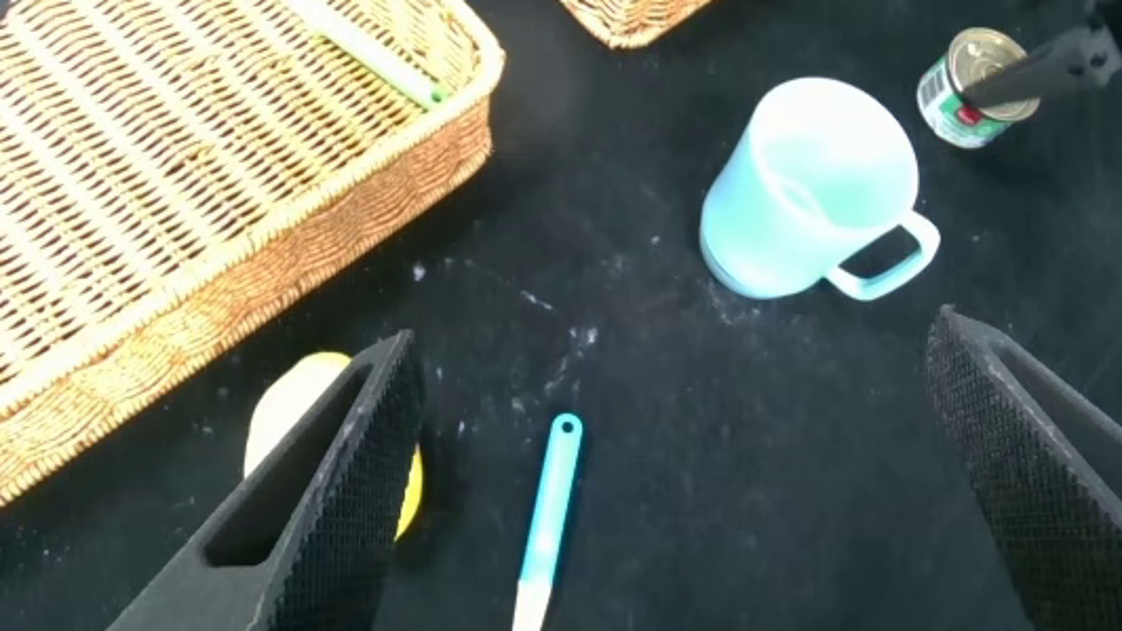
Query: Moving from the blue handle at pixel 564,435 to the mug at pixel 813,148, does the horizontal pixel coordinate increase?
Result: Yes
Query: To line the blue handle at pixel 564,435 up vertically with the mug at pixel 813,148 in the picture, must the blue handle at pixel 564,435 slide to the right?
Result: Yes
